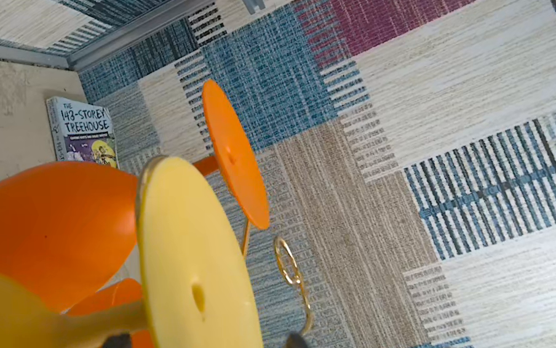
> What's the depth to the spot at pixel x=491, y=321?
799 mm
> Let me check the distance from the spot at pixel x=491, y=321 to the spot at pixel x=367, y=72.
444 mm
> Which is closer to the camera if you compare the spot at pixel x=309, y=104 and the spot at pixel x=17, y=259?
the spot at pixel x=17, y=259
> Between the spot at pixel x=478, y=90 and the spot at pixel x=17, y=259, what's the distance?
732 mm
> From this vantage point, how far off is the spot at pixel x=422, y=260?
793 mm
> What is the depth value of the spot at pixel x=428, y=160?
766 mm
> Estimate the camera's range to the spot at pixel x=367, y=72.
754 mm
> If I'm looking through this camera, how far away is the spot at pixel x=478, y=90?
742 mm
